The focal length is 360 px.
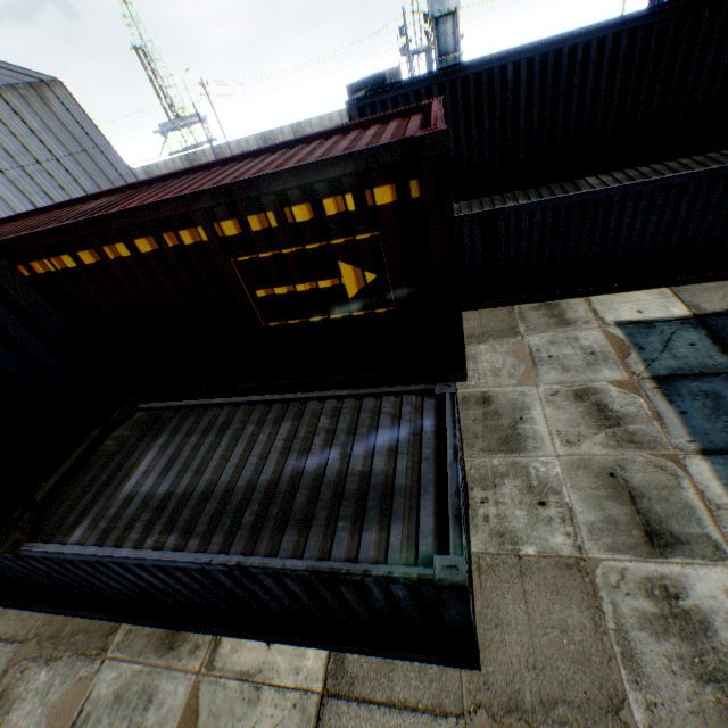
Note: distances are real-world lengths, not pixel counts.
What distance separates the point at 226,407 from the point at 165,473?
1.29m

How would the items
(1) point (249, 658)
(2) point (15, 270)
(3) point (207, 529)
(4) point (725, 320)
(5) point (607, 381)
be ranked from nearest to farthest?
(3) point (207, 529) < (2) point (15, 270) < (1) point (249, 658) < (5) point (607, 381) < (4) point (725, 320)

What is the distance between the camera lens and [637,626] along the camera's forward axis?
16.2 ft

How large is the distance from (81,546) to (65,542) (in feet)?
1.67

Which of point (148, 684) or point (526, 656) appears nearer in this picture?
point (526, 656)

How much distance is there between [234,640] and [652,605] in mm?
6308

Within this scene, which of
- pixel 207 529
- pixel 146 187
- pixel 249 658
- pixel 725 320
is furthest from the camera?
pixel 725 320

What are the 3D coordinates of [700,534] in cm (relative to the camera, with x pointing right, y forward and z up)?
(514, 557, -260)

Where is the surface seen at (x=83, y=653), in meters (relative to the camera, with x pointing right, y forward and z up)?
(-4.92, 6.38, -5.08)

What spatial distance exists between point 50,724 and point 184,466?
4796 millimetres

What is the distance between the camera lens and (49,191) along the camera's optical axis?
84.1 ft

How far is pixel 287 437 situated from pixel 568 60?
10592 millimetres

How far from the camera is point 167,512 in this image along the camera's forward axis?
464 centimetres

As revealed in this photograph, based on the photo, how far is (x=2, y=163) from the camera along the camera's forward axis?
23.5 meters

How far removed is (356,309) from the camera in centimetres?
457

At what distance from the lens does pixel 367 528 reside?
385 centimetres

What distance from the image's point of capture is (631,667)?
183 inches

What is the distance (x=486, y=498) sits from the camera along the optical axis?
6.78 metres

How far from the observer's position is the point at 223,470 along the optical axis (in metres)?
4.98

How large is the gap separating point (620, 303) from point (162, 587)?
12044 millimetres

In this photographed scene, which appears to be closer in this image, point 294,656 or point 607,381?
point 294,656

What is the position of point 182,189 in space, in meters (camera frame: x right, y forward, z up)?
(-2.52, 5.05, 2.42)

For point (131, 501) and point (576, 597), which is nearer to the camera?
point (131, 501)
